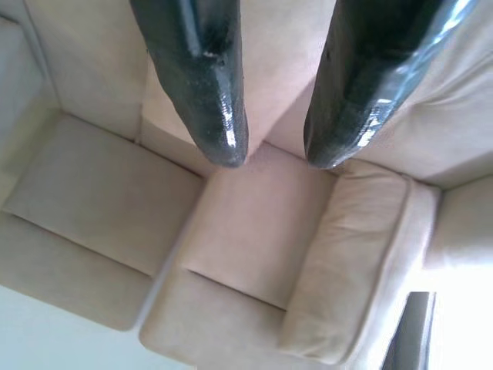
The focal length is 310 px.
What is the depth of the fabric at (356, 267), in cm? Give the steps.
Physical size ≈ 26.8 cm
Endpoints: (309, 250), (408, 287)
Apparent size = √((408 − 309)² + (287 − 250)²) = 106 px
Depth = focal length × physical size / apparent size = 310 × 26.8 / 106 = 78.4 cm
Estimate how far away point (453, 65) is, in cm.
48.7
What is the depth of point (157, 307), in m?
0.80
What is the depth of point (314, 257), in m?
0.81
